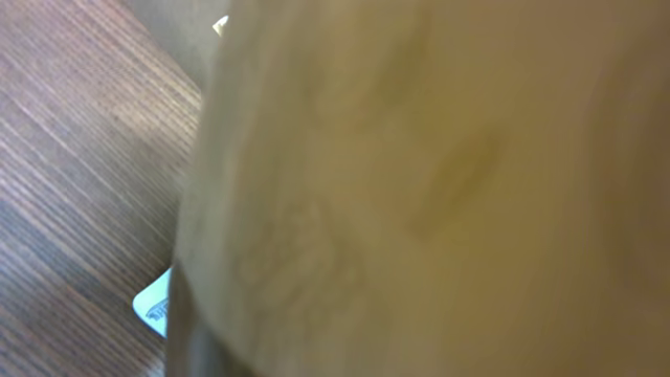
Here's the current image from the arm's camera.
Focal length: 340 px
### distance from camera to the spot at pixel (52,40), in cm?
It's 22.6 cm away.

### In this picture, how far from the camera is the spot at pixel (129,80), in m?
0.252 m, roughly.

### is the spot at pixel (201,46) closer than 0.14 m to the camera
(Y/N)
N

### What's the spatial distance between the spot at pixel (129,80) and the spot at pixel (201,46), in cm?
Somewhere around 6.9 cm.

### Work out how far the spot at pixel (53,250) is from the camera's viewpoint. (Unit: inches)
Roughly 7.3 in.

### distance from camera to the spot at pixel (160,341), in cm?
I'd estimate 20.2 cm.

